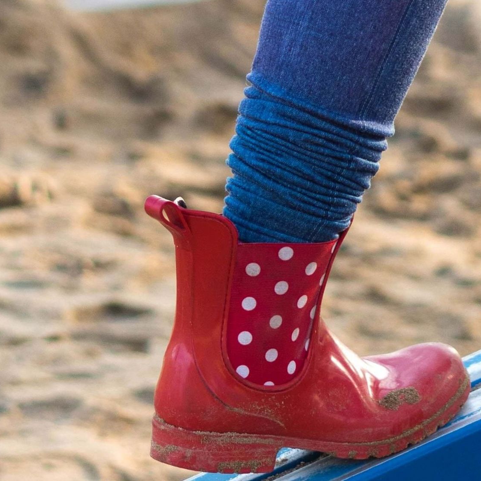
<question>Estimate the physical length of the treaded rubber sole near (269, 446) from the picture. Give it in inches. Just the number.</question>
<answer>9.7</answer>
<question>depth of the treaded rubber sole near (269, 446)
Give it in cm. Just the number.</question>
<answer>116.8</answer>
